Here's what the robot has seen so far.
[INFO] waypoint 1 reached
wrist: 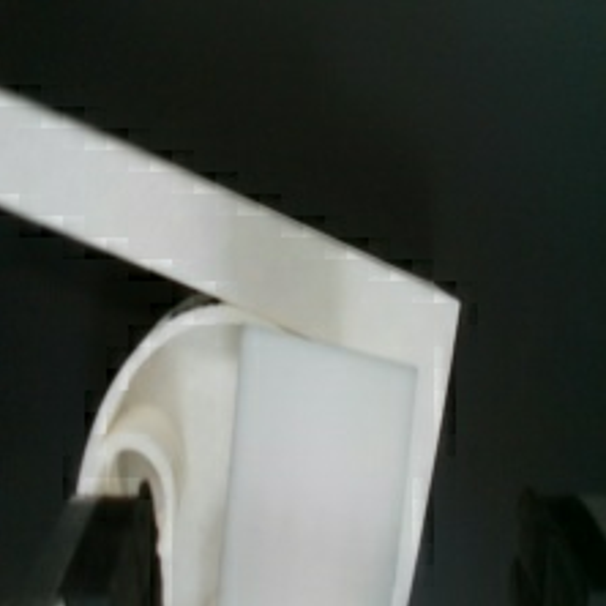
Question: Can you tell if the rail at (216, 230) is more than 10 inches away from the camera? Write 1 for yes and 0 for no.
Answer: 0

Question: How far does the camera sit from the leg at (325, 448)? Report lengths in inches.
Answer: 3.4 inches

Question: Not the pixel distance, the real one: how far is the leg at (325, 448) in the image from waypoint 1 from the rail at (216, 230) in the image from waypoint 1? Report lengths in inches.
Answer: 3.0 inches

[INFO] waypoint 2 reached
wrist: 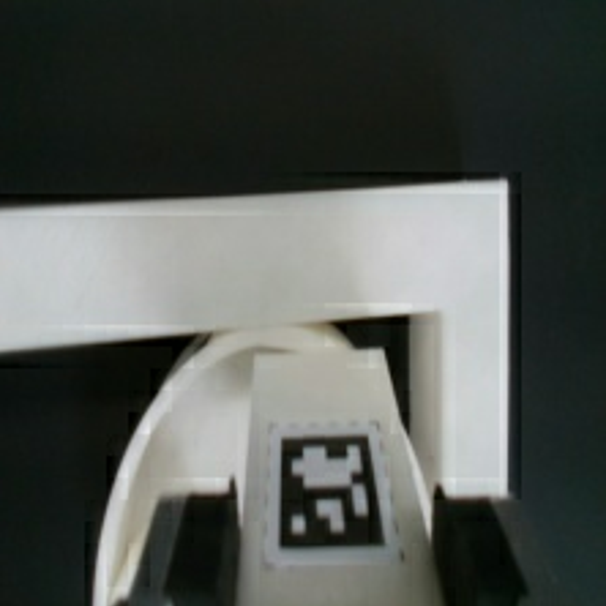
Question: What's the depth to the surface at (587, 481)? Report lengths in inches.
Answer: 6.7 inches

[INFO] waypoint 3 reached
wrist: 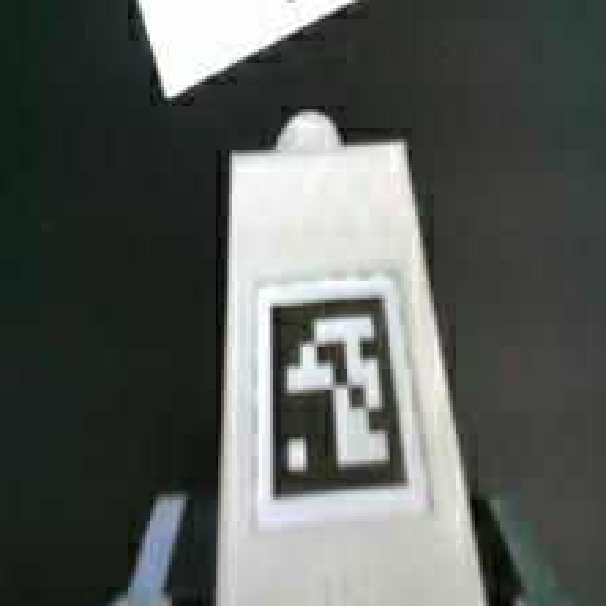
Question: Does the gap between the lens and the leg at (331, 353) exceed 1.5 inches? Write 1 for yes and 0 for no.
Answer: 1

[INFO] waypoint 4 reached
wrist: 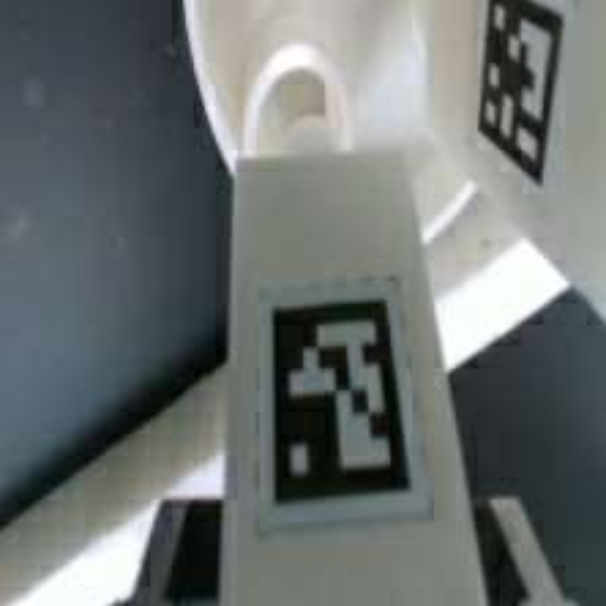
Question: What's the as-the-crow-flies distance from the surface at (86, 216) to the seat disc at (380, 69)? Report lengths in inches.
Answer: 4.3 inches

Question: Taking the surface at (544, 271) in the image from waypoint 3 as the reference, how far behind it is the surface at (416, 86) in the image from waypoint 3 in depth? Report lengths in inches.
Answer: 1.2 inches

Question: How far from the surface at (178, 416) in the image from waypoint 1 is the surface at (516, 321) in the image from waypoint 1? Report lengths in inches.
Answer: 5.8 inches

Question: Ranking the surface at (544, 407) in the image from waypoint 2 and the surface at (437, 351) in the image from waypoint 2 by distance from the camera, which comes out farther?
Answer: The surface at (544, 407) in the image from waypoint 2

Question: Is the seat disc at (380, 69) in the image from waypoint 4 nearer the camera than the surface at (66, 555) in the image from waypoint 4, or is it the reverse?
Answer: The seat disc at (380, 69) in the image from waypoint 4

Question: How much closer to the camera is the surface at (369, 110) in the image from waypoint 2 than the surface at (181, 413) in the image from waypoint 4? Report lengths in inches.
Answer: 1.4 inches

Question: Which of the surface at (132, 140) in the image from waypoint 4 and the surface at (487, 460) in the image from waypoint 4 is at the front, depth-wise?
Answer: The surface at (132, 140) in the image from waypoint 4

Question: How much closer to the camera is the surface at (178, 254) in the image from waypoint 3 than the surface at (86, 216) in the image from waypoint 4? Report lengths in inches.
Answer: 1.4 inches

